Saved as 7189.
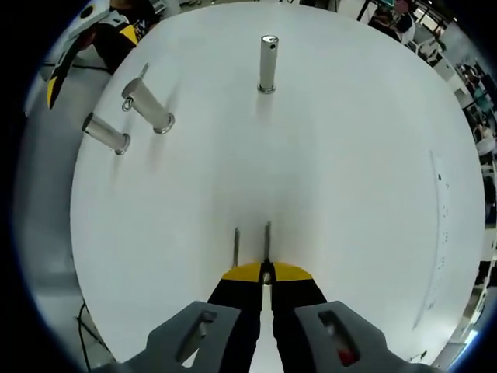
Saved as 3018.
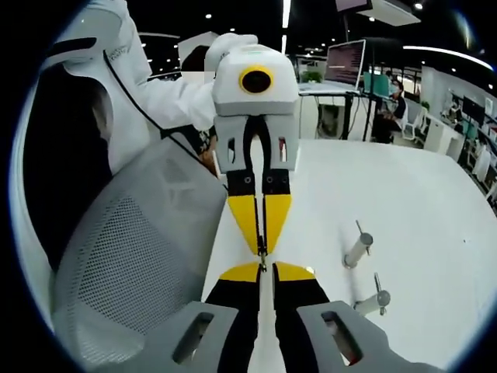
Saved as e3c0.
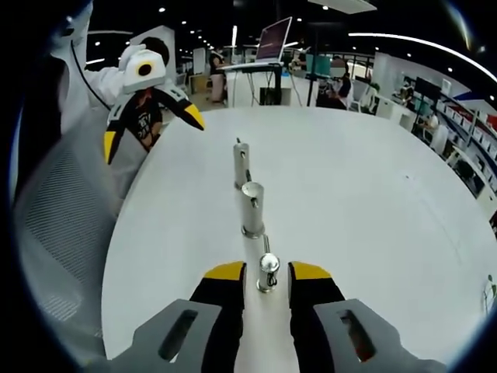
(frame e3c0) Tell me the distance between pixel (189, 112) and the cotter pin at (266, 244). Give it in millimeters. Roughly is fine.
222 mm
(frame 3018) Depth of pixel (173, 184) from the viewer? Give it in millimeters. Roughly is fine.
252 mm
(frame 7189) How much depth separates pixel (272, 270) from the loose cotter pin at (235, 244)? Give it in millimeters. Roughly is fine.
25 mm
